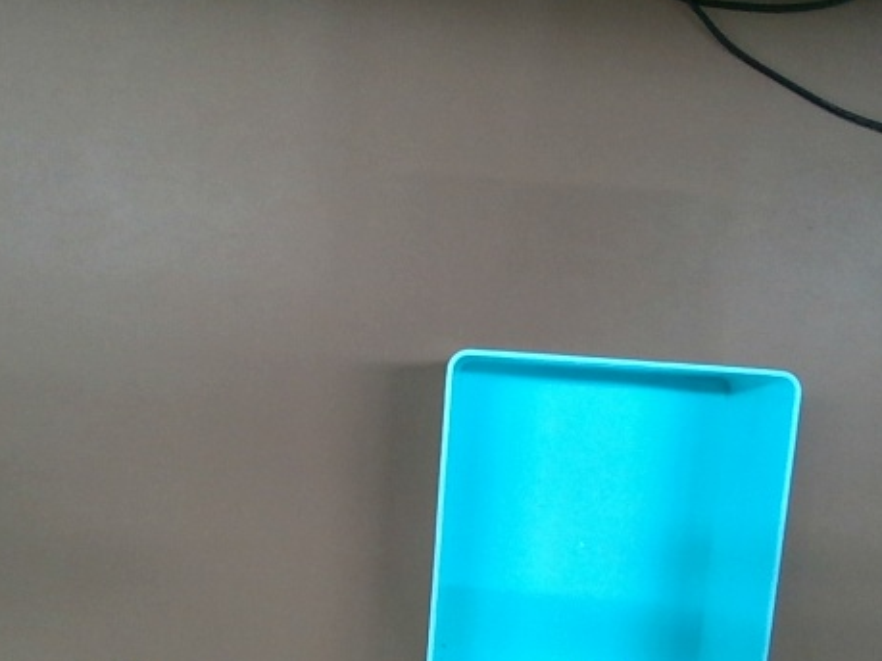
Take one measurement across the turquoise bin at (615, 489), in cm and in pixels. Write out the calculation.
Actual size ≈ 25.9 cm
Opposite edges: (435, 565), (774, 590)
Size in the image = √((774 − 435)² + (590 − 565)²) = 340 px
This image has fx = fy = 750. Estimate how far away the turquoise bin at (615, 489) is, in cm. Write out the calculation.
Depth = focal length × actual size / size in the image = 750 × 25.9 / 340 = 57.1 cm
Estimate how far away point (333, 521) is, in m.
0.623
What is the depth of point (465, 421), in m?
0.606
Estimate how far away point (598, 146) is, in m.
0.580
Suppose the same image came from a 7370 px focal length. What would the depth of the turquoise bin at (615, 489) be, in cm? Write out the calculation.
Depth = focal length × actual size / size in the image = 7370 × 25.9 / 340 = 561.4 cm
